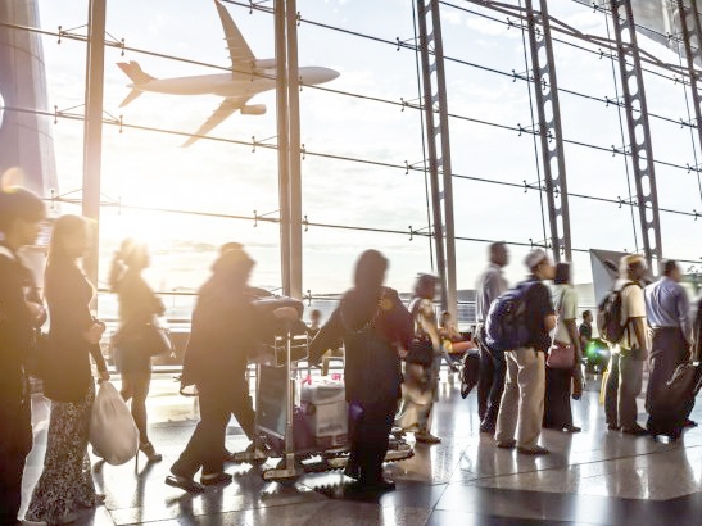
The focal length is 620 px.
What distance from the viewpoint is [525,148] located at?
10.5 metres

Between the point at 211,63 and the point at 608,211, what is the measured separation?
24.6 feet

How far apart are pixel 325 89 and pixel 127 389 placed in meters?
5.92

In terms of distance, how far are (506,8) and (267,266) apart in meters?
6.36

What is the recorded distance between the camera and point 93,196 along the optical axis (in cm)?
647

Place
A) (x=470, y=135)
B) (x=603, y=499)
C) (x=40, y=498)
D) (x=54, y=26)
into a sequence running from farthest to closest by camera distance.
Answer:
(x=470, y=135) > (x=54, y=26) > (x=603, y=499) > (x=40, y=498)

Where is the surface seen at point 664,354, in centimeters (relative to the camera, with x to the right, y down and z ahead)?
(226, 66, 454)

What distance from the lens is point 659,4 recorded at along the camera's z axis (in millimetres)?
13167

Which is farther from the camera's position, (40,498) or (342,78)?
(342,78)

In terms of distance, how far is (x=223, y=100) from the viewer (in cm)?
880

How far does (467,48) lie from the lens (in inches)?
393

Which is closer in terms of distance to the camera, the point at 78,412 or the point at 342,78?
the point at 78,412

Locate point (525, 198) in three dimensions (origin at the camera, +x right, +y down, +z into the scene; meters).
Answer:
(2.89, -1.08, 10.37)

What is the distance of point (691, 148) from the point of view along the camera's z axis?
12869 millimetres

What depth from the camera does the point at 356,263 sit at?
299cm

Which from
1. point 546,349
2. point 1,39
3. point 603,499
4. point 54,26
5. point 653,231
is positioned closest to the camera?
point 603,499

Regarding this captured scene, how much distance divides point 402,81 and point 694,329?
235 inches

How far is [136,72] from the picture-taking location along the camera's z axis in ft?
22.5

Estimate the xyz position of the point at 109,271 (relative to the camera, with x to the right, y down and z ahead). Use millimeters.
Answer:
(-1325, 46, 3402)

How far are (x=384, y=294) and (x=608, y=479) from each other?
1.48 meters

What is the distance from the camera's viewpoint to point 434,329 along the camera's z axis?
13.9 ft

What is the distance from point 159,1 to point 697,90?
442 inches

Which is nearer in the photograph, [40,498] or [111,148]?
[40,498]
